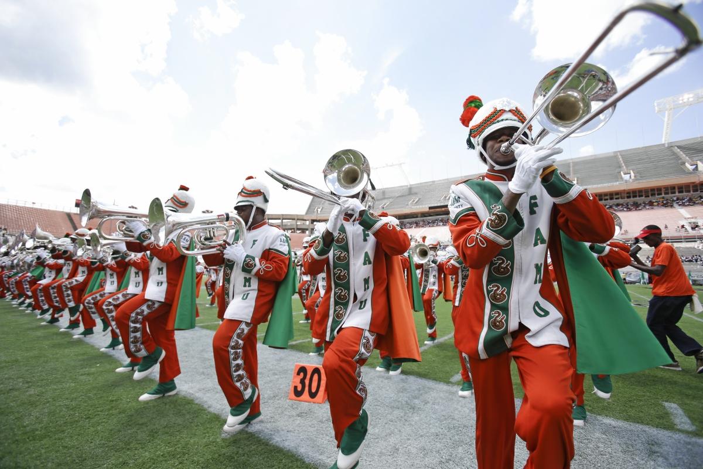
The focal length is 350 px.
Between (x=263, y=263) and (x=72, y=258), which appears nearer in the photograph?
(x=263, y=263)

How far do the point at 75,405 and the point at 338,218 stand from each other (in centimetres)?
361

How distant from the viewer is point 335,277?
301cm

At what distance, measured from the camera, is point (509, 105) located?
213 centimetres

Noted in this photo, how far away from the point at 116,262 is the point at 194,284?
300 cm

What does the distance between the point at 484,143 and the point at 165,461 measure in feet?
10.7

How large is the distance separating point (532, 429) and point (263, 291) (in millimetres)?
2700

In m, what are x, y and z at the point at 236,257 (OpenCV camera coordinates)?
(-1.13, 0.23, 3.43)

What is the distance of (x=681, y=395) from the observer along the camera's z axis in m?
4.17

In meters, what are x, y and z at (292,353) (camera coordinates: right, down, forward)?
(-1.04, 2.08, 6.09)

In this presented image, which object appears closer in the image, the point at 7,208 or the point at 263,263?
the point at 263,263

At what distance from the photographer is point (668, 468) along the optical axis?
248cm

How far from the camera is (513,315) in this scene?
5.95 feet

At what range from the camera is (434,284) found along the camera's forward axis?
7707mm

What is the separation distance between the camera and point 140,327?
4387 millimetres

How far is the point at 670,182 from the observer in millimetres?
33344

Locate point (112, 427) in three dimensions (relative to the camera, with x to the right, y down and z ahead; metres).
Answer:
(-2.24, 1.80, 3.27)

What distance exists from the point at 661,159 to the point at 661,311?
46816mm

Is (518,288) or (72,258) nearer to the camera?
(518,288)

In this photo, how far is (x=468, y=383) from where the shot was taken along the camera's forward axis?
401cm

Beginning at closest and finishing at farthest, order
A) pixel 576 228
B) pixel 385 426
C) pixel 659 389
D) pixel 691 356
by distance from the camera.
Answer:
pixel 576 228
pixel 385 426
pixel 659 389
pixel 691 356

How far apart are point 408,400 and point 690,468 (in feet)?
7.45

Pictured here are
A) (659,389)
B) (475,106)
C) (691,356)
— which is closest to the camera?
(475,106)
